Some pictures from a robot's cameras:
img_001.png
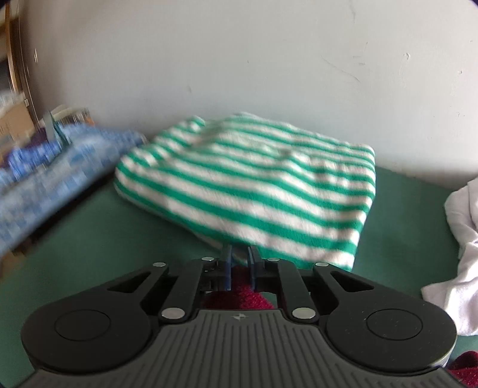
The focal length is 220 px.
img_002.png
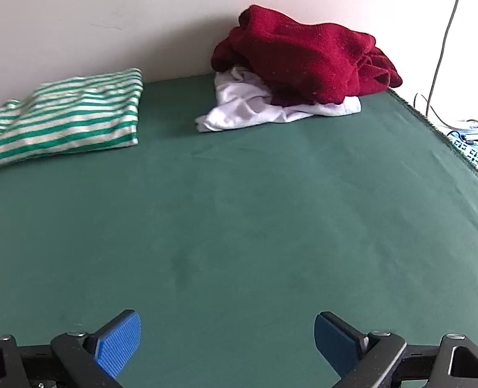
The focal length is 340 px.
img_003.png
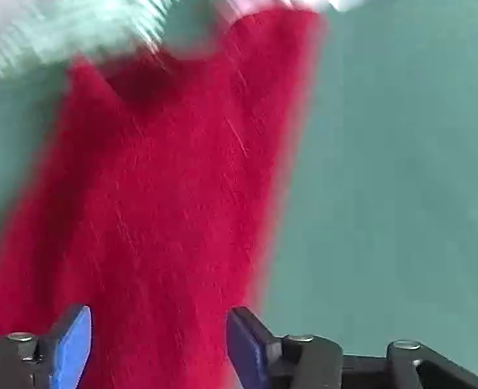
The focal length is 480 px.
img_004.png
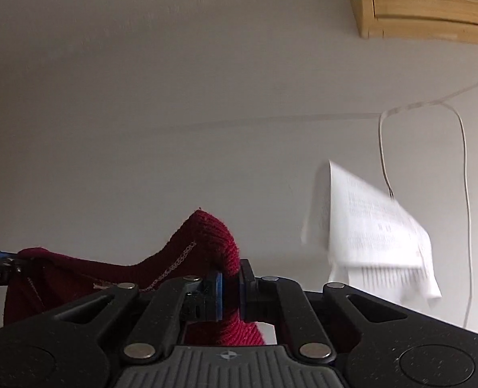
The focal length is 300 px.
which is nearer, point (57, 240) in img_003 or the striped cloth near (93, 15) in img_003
point (57, 240) in img_003
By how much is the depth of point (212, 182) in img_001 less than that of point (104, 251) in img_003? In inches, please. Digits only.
4.3
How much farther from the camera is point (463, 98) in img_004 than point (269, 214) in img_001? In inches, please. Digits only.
20.6
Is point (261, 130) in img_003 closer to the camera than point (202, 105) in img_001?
Yes
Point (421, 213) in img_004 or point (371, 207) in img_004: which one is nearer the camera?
point (371, 207) in img_004
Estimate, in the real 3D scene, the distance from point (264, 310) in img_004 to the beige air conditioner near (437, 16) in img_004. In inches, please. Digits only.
43.3
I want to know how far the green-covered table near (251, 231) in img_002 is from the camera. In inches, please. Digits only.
11.8
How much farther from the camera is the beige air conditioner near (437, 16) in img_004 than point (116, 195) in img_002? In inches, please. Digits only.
14.1
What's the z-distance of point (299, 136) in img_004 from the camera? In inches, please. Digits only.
31.9
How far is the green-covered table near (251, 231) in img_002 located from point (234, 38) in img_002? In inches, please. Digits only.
13.8
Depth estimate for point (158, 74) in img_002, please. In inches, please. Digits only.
23.5
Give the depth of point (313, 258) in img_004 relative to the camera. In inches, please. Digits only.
28.5
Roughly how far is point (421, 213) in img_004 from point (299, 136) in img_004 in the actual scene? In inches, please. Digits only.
15.5
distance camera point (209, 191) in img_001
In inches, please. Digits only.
7.3
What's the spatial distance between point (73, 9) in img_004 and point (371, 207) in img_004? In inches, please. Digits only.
55.6
